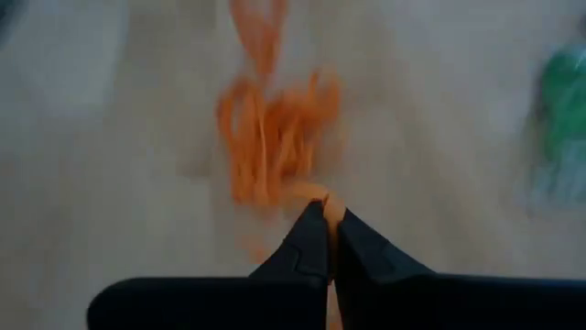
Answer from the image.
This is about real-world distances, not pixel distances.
**Question:** How far are the spot at pixel (500, 82) and the spot at pixel (27, 153) from each other? No need to be exact. Tell me briefly.
**Answer:** It comes to 352 mm.

**Question:** From where the camera is, is the spot at pixel (236, 183) the more distant one compared to the spot at pixel (483, 116)? Write 1 for yes and 0 for no.
**Answer:** 0

**Question:** What's the z-distance of the spot at pixel (518, 65) from the camera? No need to be exact. Tell me briefly.
**Answer:** Estimated at 238 mm.

**Question:** So which is further, the spot at pixel (309, 42) or the spot at pixel (139, 196)? Tell me briefly.
**Answer:** The spot at pixel (309, 42), by depth.

**Question:** How far do you reckon the spot at pixel (518, 65) is from the spot at pixel (139, 196)? No need to be exact. Tell me briefly.
**Answer:** Roughly 301 mm in a straight line.

**Question:** Distance between the spot at pixel (309, 42) and the spot at pixel (483, 116) please
No need to be exact. Tell me briefly.
**Answer:** ~151 mm

**Question:** How far away does the spot at pixel (500, 82) sit from the point where this was shot? No need to be exact. Tell me briefly.
**Answer:** 228 mm, roughly.

**Question:** how far away is the spot at pixel (27, 153) from the camera in this shot
No need to be exact. Tell me briefly.
**Answer:** About 205 mm.

